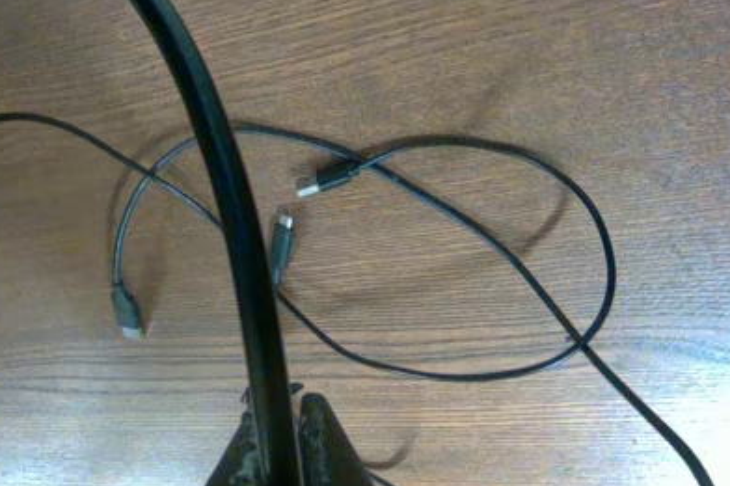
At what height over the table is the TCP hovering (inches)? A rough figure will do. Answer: 9 inches
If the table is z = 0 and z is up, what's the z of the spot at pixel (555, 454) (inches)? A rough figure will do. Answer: 0 inches
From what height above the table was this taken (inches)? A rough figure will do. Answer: 13 inches
